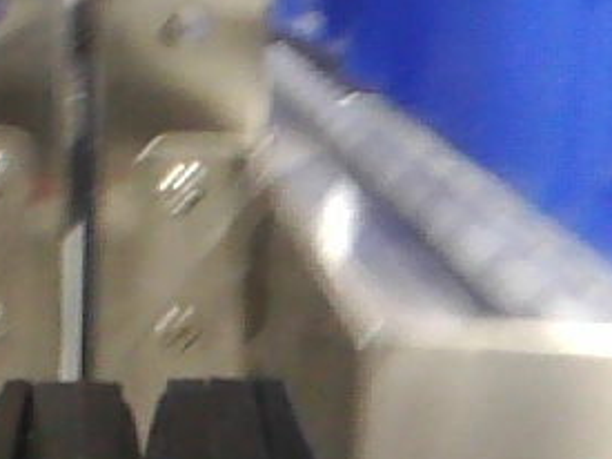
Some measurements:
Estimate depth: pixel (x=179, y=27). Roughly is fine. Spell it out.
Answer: twenty-nine centimetres
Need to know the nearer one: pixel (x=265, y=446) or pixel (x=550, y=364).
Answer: pixel (x=265, y=446)
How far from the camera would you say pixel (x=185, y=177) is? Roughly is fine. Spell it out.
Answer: thirty-two centimetres
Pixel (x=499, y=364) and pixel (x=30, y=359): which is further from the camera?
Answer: pixel (x=30, y=359)
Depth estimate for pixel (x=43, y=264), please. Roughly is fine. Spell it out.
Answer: thirty-two centimetres
